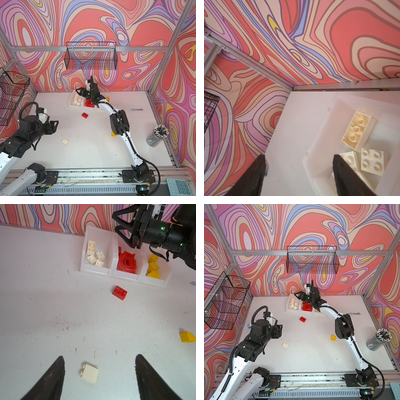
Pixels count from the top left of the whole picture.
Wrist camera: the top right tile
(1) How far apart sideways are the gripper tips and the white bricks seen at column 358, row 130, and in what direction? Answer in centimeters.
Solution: 11.5 cm to the right
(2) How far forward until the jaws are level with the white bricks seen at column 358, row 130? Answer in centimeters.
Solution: 10.4 cm
